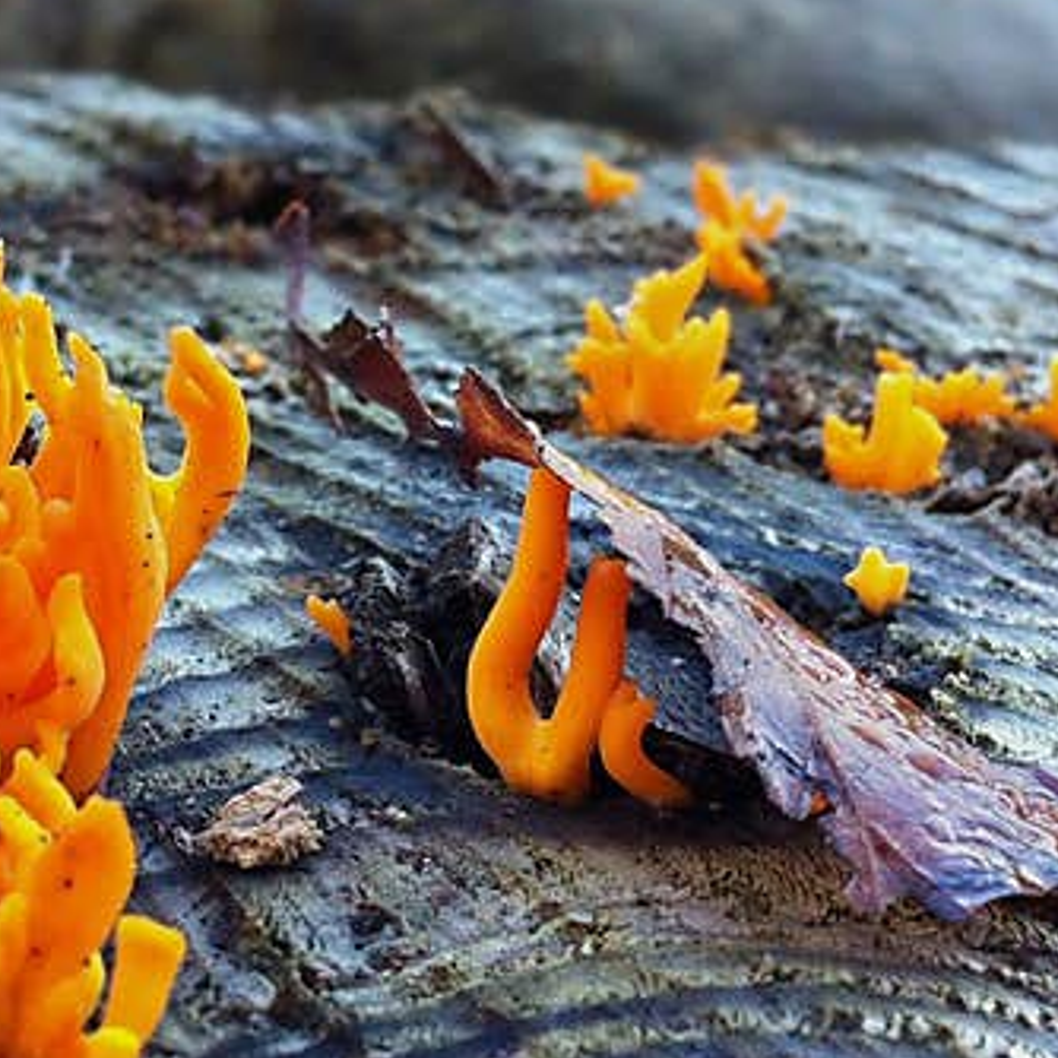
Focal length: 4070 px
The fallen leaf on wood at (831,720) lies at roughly 0.270 metres from the camera.
